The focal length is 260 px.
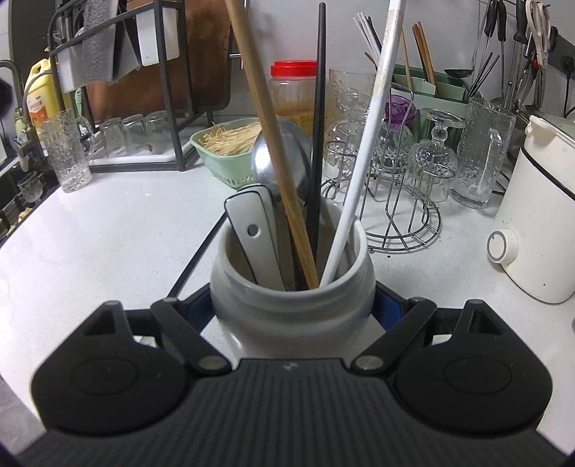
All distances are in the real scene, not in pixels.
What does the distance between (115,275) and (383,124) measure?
1.168ft

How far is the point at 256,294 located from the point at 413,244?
253 millimetres

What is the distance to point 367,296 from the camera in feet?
0.332

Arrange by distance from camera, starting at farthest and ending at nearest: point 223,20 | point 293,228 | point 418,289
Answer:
point 223,20, point 418,289, point 293,228

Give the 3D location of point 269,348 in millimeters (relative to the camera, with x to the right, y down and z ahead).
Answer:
(-8, 49, 94)

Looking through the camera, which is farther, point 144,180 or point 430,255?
point 144,180

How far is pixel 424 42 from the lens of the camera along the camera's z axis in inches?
11.90

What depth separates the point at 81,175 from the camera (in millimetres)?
408

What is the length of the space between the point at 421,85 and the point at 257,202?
1.317 ft

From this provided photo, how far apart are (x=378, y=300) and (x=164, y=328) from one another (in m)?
0.086

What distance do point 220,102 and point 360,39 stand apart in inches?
11.17

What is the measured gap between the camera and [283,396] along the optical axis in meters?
0.046

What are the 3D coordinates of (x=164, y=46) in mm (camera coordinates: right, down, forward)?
(-189, -260, 301)

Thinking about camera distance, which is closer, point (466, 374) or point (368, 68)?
point (466, 374)

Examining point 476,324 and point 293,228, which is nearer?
point 476,324

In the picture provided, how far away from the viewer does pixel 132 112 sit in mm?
460

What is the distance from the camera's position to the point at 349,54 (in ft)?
1.362

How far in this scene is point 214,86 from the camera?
0.422 metres

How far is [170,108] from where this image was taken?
361 millimetres

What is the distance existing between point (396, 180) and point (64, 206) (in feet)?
1.871

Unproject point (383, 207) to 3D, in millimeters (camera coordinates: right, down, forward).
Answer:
(125, -19, 343)

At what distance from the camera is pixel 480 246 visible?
281 mm

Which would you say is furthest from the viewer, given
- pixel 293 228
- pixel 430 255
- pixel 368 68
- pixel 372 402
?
pixel 368 68
